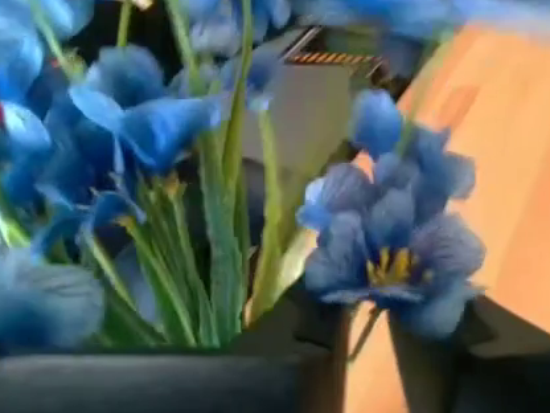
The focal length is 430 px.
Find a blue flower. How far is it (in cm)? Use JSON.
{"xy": [393, 261], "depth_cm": 7.6}
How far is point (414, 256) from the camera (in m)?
0.08
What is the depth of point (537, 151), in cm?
41.6
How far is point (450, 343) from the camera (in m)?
0.06
